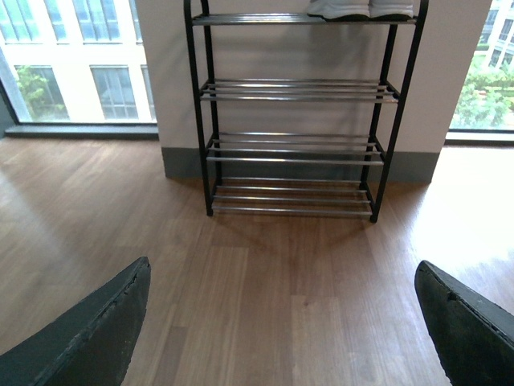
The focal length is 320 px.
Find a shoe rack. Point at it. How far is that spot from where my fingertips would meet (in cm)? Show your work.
Where the fingertips would meet: at (282, 268), depth ≈ 10.0 cm
Shoe rack: at (243, 195), depth ≈ 112.5 cm
Ahead = object depth - fingertip depth = 112.5 - 10.0 = 102.5 cm
Right of the fingertips ≈ -5.5 cm
Down from the fingertips ≈ -2.9 cm
Total distance = sqrt(ahead^2 + right^2 + down^2) = sqrt(102.5^2 + (-5.5)^2 + (-2.9)^2) = 102.7 cm
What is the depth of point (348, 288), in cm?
75.6
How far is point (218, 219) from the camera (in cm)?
99.4
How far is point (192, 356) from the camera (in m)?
0.618
